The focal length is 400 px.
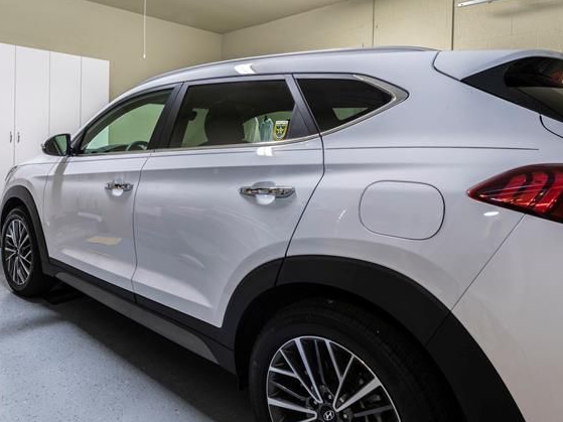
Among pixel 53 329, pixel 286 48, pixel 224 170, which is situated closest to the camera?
pixel 224 170

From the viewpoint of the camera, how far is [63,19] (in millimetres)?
4478

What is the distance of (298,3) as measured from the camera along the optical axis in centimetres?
537

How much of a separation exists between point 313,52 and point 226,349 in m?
1.15

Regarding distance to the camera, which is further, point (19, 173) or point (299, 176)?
point (19, 173)

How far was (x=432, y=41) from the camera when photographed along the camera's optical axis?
493cm

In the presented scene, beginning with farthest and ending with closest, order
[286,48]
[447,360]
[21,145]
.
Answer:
[286,48], [21,145], [447,360]

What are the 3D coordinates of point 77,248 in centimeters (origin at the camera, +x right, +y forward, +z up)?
(-116, 212, -21)

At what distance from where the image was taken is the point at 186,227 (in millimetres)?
1579

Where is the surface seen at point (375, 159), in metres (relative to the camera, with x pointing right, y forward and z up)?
(0.25, 1.23, 0.16)

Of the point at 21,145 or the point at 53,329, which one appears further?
the point at 21,145

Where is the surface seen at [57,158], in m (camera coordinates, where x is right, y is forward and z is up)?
(-1.39, 2.25, 0.32)

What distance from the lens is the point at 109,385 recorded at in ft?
6.01

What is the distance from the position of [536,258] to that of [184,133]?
1302 millimetres

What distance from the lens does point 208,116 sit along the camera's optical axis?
1726 mm

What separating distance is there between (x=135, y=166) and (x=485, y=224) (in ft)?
4.54

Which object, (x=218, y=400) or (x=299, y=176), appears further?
(x=218, y=400)

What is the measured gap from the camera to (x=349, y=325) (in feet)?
4.06

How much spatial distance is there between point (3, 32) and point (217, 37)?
3.65 meters

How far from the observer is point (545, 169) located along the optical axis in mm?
1049

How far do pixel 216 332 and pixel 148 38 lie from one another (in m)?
5.38

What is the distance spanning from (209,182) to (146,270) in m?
0.56

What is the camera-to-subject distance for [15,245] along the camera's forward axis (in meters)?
2.58
